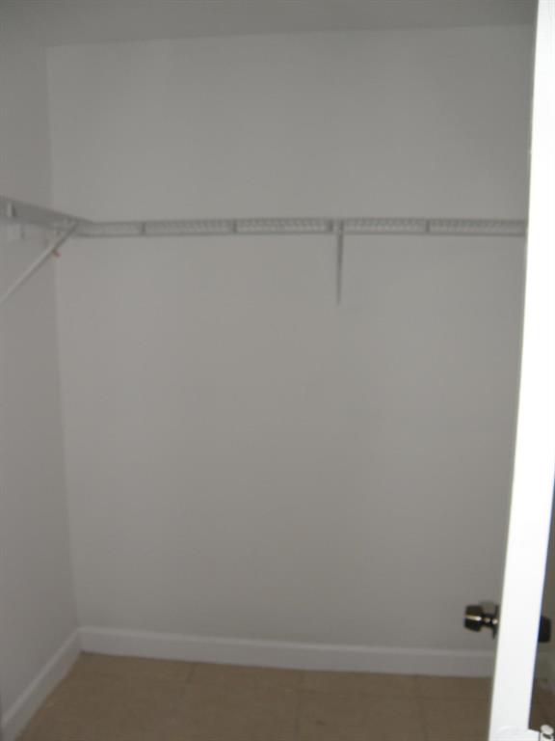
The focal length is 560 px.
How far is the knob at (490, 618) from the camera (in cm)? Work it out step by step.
Endpoints: (464, 613), (551, 634)
Physical size ≈ 17.4 cm
Size in pixels = √((551 − 464)² + (634 − 613)²) = 89 px
Distance = focal length × physical size ÷ size in pixels = 560 × 17.4 ÷ 89 = 109.5 cm
